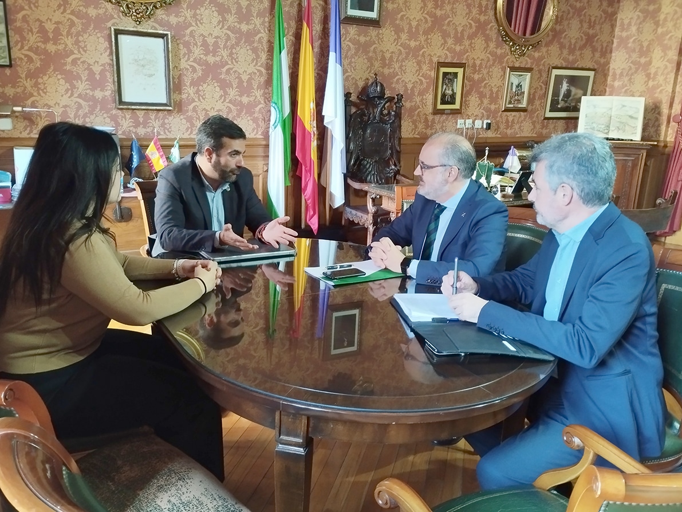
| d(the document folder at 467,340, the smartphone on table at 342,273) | 62 cm |
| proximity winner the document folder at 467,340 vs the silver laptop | The document folder |
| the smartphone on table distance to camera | 250 cm |
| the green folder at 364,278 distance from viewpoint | 248 cm |
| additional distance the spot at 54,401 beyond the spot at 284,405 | 28 cm |
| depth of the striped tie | 275 cm |
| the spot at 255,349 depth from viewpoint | 197 cm |
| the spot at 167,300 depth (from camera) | 213 cm |
